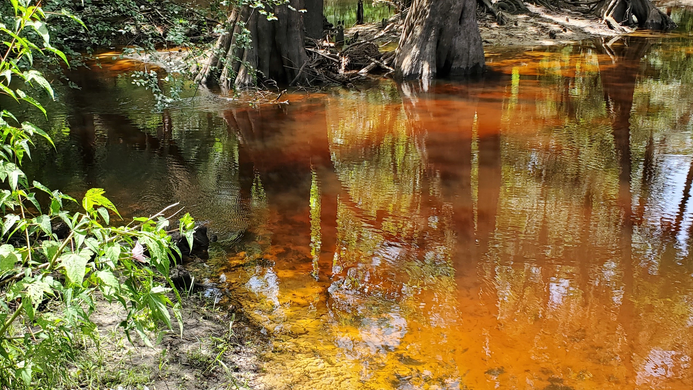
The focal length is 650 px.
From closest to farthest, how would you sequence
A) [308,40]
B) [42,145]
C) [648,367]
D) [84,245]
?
1. [84,245]
2. [648,367]
3. [42,145]
4. [308,40]

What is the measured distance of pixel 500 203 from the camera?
23.1ft

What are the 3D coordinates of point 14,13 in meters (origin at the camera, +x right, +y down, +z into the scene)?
(-2.87, -1.56, 5.46)

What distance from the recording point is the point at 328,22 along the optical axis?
15.8m

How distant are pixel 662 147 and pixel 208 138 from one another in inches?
249

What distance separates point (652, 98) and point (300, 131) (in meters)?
6.39

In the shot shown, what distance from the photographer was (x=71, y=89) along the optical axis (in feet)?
40.0

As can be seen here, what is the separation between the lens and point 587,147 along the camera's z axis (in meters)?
8.88

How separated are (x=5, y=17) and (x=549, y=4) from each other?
1911 centimetres

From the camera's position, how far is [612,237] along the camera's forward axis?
6202mm

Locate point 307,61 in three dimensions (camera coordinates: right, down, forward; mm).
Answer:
(-791, -2663, 12866)

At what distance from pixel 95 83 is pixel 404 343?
1061 centimetres

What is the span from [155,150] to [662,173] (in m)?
6.46

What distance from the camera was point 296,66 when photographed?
12.6 metres

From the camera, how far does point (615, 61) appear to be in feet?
50.8

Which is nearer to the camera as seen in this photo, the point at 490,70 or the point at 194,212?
the point at 194,212

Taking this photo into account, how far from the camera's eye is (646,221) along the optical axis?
654cm

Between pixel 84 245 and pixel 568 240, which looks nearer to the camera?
pixel 84 245

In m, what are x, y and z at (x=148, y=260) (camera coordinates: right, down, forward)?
(-0.72, 0.24, 2.36)

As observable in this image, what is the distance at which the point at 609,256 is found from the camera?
583cm

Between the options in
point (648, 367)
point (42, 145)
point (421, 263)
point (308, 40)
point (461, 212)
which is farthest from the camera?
point (308, 40)

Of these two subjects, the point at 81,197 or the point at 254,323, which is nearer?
the point at 254,323

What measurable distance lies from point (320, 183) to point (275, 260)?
2.14 metres
